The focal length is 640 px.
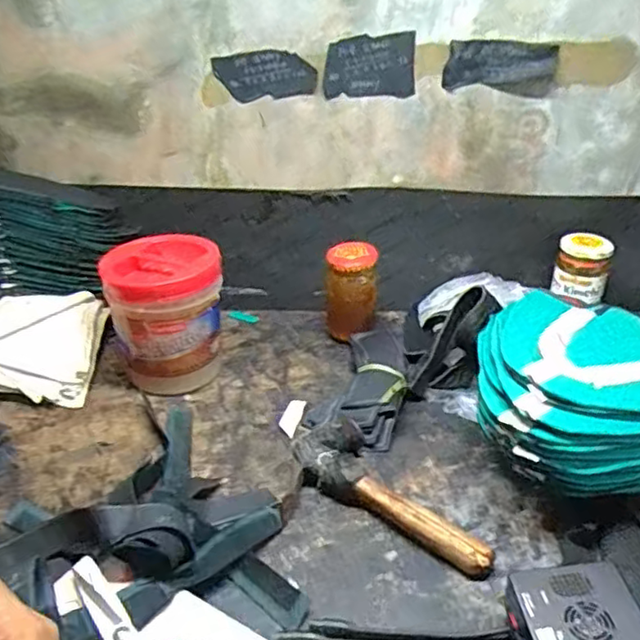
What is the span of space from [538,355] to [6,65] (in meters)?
0.653

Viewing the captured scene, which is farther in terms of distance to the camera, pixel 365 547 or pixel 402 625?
pixel 365 547

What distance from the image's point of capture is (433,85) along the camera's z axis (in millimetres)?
746

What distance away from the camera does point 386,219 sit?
32.51 inches

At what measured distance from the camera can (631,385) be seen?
524mm

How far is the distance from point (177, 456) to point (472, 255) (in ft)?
1.536

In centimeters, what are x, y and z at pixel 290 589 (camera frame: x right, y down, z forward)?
(-2.2, 20.3, 47.9)

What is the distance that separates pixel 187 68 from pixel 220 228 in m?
0.198

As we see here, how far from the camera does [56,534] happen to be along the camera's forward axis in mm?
505

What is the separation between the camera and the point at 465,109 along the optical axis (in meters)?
0.760

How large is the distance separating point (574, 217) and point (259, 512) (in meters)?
0.543

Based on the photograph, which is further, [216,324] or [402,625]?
[216,324]

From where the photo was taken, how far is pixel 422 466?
0.607 meters

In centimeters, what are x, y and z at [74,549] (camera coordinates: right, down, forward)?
(-19.5, 18.2, 50.6)

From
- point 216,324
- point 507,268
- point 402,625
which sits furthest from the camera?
point 507,268

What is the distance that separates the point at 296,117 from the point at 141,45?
7.52 inches

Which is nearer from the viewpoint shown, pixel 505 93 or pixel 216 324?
pixel 216 324

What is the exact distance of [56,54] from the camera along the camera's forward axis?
71.9 centimetres

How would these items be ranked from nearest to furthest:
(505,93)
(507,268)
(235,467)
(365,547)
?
(365,547)
(235,467)
(505,93)
(507,268)

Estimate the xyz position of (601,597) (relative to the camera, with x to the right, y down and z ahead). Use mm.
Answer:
(190, 187, 430)

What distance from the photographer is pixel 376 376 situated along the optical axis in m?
0.665

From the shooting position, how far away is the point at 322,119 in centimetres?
76.4

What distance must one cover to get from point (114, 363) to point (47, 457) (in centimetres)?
15.0
